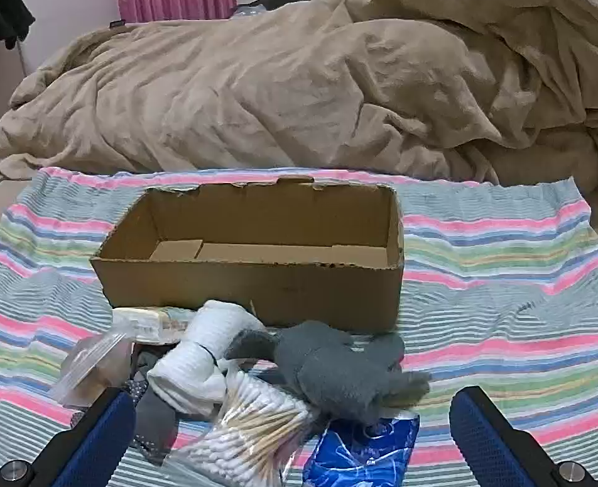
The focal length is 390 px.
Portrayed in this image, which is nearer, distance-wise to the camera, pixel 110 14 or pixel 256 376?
pixel 256 376

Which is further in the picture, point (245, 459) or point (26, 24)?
point (26, 24)

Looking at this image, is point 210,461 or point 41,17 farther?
point 41,17

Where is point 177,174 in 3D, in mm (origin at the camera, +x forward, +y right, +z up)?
(498, -162, 94)

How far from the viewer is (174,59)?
0.659 meters

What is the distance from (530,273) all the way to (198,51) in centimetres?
67.3

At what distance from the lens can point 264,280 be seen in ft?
0.903

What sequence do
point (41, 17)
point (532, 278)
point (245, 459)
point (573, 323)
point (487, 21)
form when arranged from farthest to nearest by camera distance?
point (41, 17)
point (487, 21)
point (532, 278)
point (573, 323)
point (245, 459)

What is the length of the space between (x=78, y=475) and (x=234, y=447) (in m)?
0.157

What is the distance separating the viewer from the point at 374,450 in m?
0.209

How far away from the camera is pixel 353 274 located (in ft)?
0.858

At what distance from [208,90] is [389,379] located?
0.493 meters

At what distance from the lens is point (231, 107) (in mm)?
515

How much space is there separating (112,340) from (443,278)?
297 millimetres

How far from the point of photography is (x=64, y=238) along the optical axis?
0.447m

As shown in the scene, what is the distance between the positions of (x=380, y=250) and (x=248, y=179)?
201mm

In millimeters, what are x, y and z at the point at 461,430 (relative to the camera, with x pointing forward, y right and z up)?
(94, 47, -52)

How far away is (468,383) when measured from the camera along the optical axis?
9.97 inches

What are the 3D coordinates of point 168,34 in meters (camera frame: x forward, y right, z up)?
(0.742, -0.287, 0.471)

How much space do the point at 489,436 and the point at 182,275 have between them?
0.248m

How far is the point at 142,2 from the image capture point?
232.3 centimetres

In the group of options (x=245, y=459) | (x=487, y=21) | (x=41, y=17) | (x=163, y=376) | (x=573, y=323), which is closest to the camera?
(x=245, y=459)

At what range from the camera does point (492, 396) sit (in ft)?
0.824
